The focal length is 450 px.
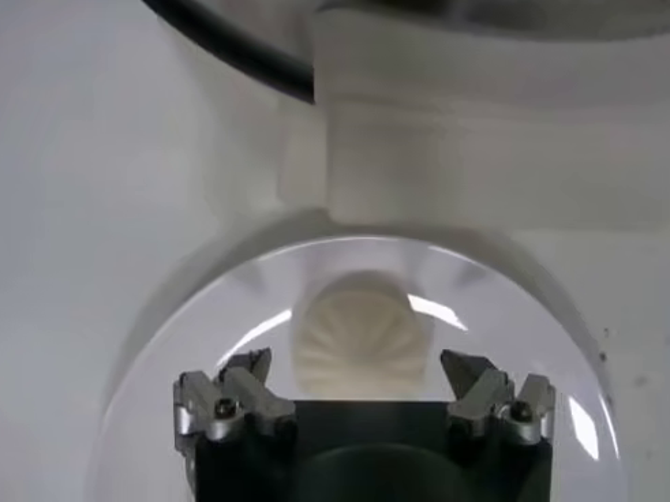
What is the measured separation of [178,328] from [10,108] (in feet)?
0.57

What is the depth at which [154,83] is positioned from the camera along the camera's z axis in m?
0.28

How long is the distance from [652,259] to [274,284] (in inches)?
9.83

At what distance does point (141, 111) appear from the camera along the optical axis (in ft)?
0.93

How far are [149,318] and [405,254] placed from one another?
0.16 meters

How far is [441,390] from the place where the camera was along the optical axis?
11.01 inches

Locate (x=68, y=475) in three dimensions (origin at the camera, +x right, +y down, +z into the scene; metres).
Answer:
(-0.165, 0.139, 0.273)

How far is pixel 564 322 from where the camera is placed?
0.957 ft

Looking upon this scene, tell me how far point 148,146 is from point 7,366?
0.529 feet

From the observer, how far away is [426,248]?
27.4cm

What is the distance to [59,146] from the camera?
0.28m

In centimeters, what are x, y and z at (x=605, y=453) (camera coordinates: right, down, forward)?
(17.2, 12.8, 28.0)

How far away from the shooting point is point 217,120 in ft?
0.94

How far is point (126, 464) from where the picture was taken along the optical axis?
0.27 meters

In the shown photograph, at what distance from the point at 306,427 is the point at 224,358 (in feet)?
0.43

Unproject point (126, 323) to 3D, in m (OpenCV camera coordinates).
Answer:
(-0.130, 0.045, 0.278)

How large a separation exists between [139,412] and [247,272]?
105mm

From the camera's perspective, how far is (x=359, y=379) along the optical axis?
26.2cm
